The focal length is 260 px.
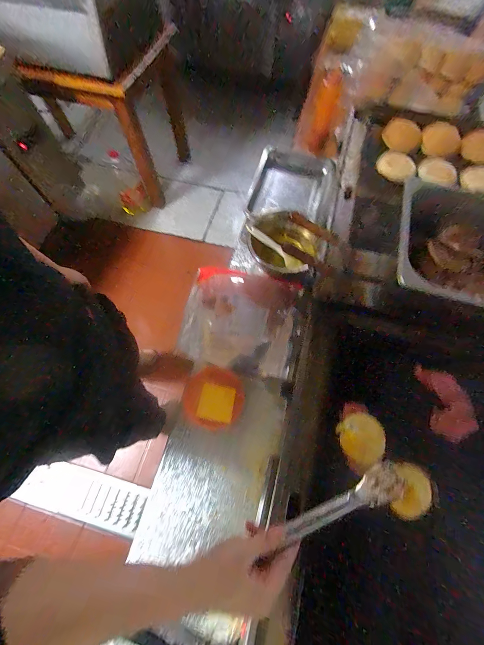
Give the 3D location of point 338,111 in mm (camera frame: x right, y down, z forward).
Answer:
(326, -709, 876)

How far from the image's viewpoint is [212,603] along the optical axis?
30.3 centimetres

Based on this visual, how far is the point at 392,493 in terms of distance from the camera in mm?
387

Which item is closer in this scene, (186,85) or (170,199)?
(186,85)

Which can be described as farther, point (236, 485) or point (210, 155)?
point (210, 155)

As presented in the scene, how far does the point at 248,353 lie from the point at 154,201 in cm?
159.4

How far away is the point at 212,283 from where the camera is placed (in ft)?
2.465

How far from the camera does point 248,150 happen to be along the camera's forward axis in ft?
4.945

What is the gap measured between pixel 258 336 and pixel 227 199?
1415 mm

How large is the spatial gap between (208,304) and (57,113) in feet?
5.174

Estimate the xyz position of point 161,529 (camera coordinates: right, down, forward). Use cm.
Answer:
(-17.0, 43.8, 55.1)

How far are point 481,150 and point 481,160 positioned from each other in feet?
0.088

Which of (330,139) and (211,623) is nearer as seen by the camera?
(211,623)

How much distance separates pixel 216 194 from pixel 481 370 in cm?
178.5

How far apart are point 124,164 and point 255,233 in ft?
4.375

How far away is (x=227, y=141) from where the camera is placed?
156.0 cm

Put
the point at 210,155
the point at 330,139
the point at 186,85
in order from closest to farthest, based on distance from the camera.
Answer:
the point at 330,139 < the point at 186,85 < the point at 210,155

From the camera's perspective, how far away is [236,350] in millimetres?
697

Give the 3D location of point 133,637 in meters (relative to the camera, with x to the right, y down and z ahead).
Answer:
(-0.205, 0.597, 0.493)

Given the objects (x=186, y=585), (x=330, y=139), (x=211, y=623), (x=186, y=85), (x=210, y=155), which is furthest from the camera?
(x=210, y=155)

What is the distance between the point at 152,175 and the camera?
1738mm

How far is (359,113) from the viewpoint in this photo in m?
0.820

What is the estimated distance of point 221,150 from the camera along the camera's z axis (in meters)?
1.627
